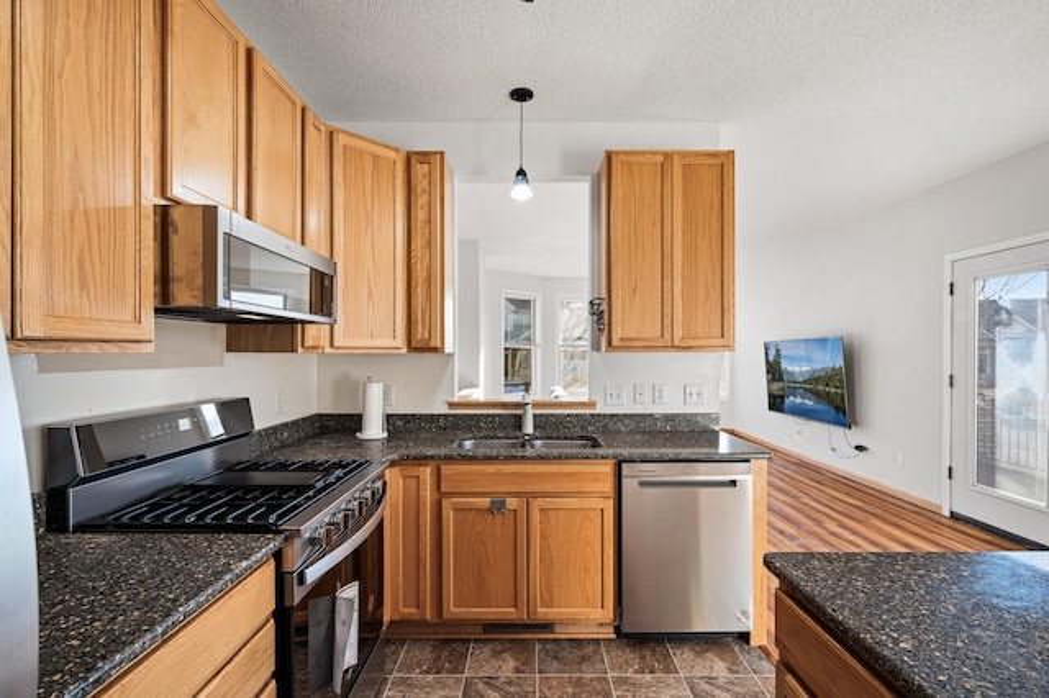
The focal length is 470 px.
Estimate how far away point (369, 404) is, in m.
2.443
